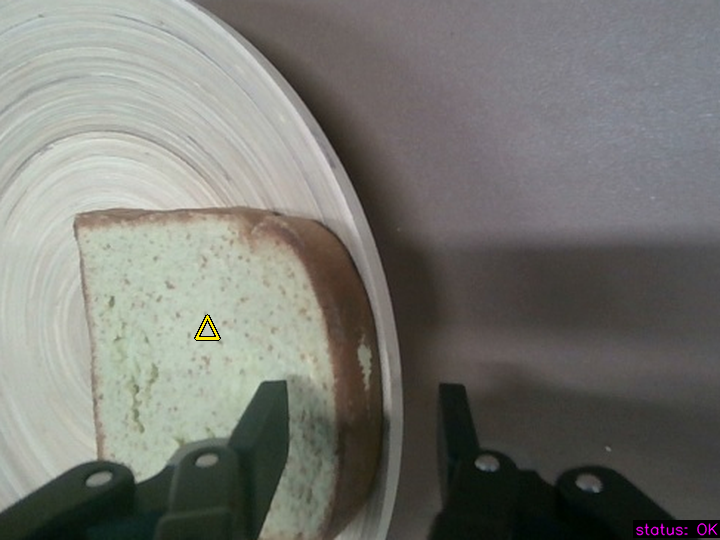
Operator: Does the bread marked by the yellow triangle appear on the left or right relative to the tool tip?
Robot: Left
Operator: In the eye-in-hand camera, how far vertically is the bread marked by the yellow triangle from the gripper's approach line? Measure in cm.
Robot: Up 1.9 centimeters
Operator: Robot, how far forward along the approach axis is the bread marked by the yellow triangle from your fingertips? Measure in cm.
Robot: 2.4 centimeters
